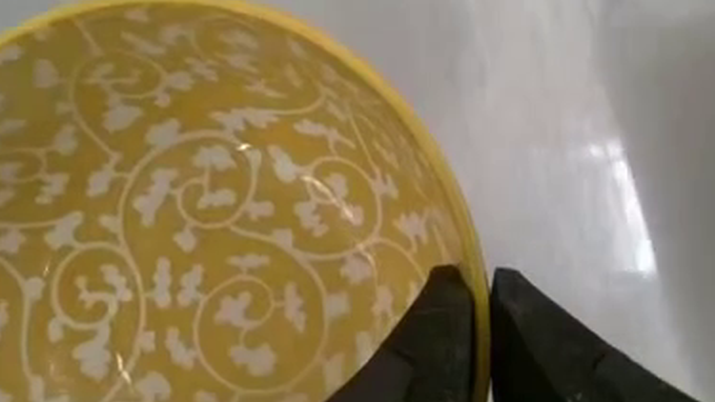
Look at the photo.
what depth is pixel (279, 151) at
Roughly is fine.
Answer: 149 millimeters
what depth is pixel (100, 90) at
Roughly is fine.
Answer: 140 millimeters
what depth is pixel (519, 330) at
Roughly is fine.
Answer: 76 millimeters
